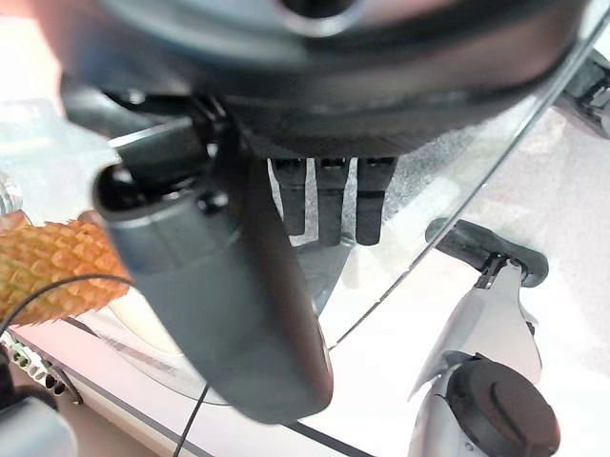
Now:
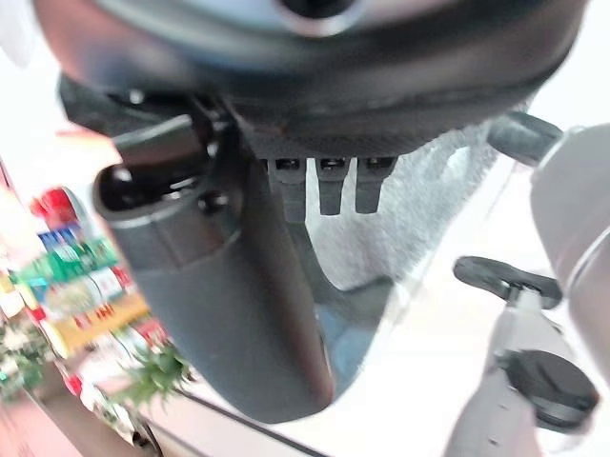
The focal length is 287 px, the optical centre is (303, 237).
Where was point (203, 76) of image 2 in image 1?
on the gripper
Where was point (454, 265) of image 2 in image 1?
[429, 226]
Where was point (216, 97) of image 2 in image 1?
on the gripper
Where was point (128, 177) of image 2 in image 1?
on the gripper
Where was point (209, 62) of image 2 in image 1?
on the gripper
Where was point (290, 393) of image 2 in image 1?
on the gripper
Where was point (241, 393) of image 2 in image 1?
on the gripper
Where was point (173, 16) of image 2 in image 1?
on the gripper
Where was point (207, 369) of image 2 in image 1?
on the gripper
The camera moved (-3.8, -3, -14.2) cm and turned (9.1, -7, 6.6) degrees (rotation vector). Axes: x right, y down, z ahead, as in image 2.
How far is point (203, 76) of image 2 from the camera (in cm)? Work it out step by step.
Match in image 1: it moves with the camera, so can't triangulate
Estimated depth ≈ 4.7 cm
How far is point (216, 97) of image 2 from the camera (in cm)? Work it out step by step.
Match in image 1: it moves with the camera, so can't triangulate
Estimated depth ≈ 5.1 cm
